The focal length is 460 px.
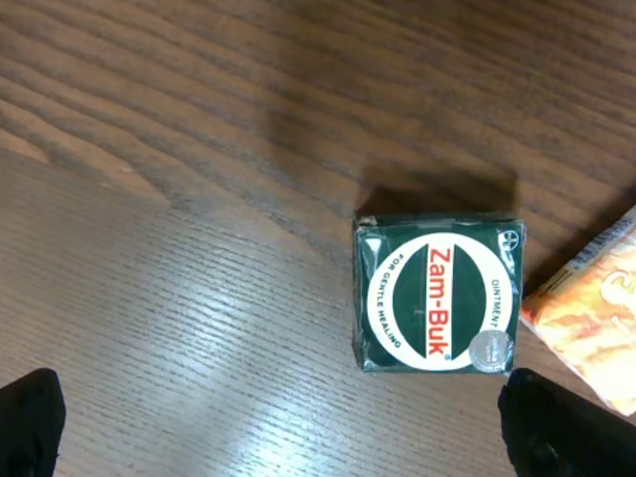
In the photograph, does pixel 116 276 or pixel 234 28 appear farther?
pixel 116 276

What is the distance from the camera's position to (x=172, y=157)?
19.7 cm

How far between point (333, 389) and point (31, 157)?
17.8 centimetres

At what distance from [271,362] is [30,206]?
13.7 cm

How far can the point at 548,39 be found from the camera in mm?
185

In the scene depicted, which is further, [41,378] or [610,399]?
[610,399]

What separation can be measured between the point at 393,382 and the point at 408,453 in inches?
1.50

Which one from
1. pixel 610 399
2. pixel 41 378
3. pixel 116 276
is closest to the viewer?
pixel 41 378

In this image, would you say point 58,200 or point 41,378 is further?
point 58,200

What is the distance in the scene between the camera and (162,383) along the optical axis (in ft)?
0.72

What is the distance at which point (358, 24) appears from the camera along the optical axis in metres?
0.18

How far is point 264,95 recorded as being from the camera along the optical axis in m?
0.19

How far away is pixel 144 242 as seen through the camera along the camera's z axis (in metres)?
0.20

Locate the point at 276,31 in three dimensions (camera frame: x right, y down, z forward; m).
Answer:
(-0.018, -0.086, 0.186)

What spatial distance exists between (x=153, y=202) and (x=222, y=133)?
45mm

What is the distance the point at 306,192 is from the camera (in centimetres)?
19.9

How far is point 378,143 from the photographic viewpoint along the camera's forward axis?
7.64 inches

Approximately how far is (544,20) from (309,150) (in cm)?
10.4

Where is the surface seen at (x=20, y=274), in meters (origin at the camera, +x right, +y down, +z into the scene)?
(-0.146, 0.018, 0.209)

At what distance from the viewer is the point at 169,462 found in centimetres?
22.7

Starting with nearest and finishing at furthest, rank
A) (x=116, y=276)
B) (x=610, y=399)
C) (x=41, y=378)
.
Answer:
1. (x=41, y=378)
2. (x=610, y=399)
3. (x=116, y=276)

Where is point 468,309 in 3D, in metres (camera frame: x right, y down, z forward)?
(0.057, 0.027, 0.180)

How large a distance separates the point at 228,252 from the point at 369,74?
98 millimetres
